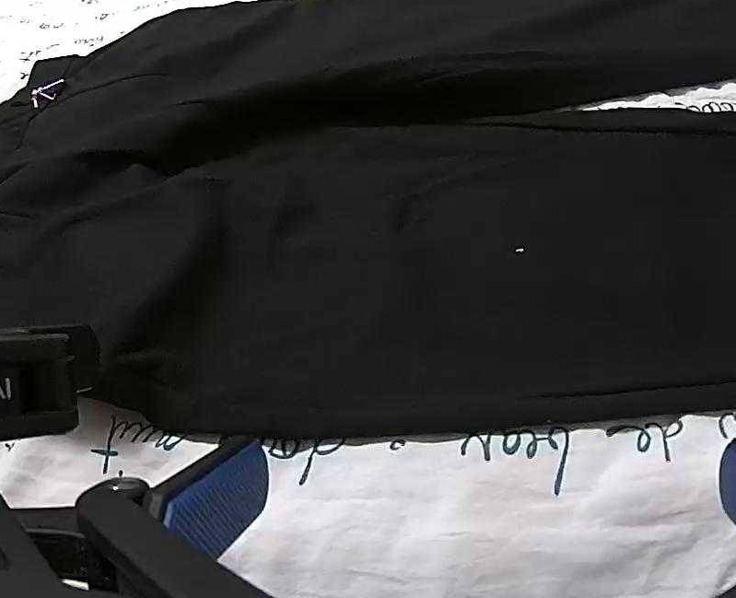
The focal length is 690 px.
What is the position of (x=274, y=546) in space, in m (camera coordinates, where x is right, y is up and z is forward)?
(-0.031, -0.076, 0.202)

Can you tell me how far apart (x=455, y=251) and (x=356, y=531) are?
0.356 feet

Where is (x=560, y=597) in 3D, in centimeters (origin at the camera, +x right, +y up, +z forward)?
(5.1, -8.4, 17.3)

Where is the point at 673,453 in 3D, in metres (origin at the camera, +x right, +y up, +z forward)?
(0.094, -0.049, 0.195)

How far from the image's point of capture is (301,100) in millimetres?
332

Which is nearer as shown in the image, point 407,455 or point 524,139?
point 407,455

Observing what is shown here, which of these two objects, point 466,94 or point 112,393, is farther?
point 466,94

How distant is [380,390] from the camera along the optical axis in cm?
22.1

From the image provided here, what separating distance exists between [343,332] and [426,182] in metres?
0.080

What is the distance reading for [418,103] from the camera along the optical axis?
1.067ft

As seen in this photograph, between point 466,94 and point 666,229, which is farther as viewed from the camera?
point 466,94

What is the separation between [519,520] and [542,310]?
73 mm

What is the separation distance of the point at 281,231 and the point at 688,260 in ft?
0.526

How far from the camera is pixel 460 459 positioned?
0.212 m

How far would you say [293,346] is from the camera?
0.239 m

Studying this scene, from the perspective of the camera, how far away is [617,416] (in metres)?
0.205

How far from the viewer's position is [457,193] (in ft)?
0.894

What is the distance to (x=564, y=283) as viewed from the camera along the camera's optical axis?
0.233 m

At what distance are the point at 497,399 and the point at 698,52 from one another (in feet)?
0.838

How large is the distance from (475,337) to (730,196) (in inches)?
4.75

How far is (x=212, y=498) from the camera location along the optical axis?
0.368ft
